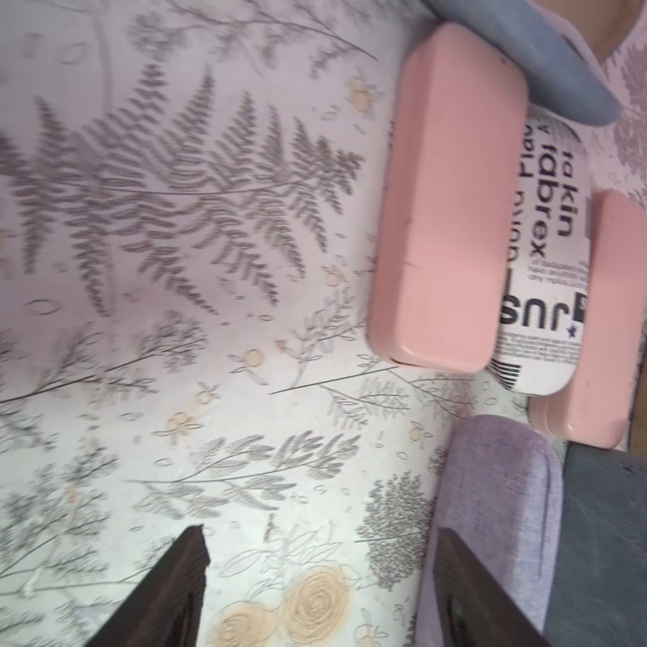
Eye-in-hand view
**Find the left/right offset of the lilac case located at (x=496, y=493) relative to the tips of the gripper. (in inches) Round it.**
3 in right

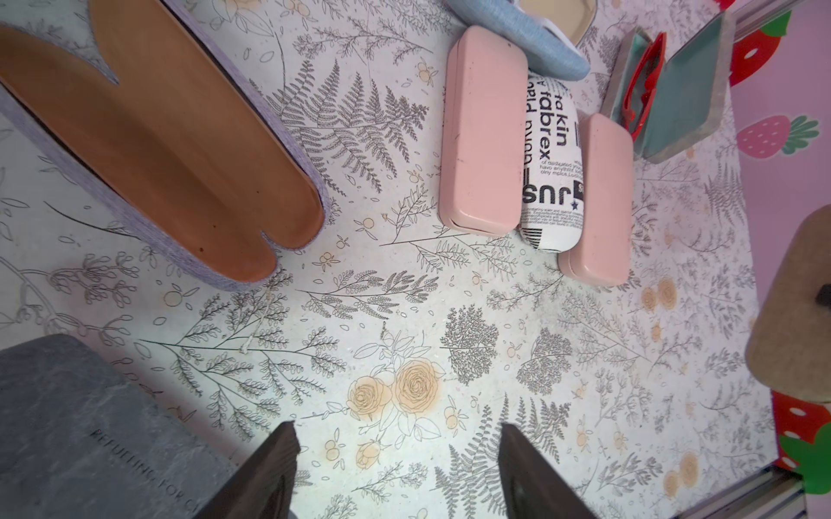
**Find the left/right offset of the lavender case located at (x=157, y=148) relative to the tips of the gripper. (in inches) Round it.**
6 in left

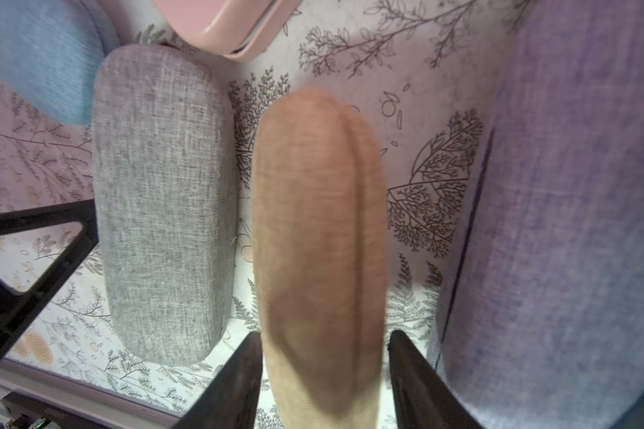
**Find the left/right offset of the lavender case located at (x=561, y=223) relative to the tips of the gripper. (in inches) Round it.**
3 in right

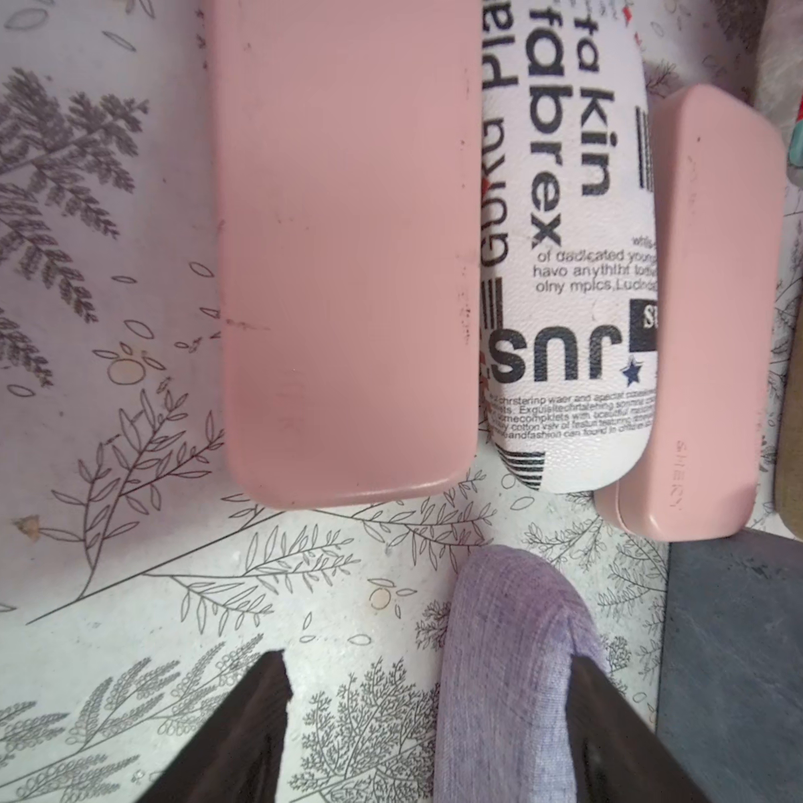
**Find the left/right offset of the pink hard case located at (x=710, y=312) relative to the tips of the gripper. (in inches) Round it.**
4 in right

